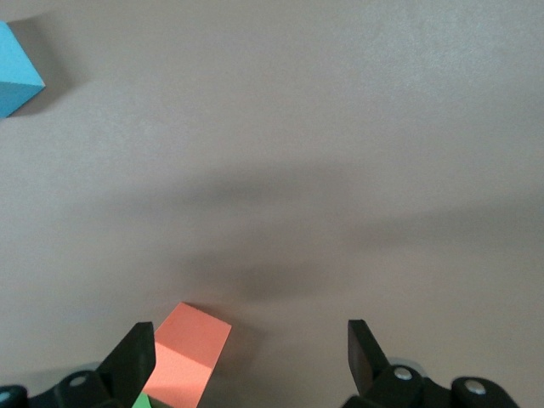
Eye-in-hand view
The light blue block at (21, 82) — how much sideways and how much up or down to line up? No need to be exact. Left by 0.20m, then up by 0.15m
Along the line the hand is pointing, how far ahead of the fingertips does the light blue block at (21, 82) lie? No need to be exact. About 0.13m
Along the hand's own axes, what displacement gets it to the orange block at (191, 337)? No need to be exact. Left by 0.06m, then down by 0.07m, then forward by 0.12m
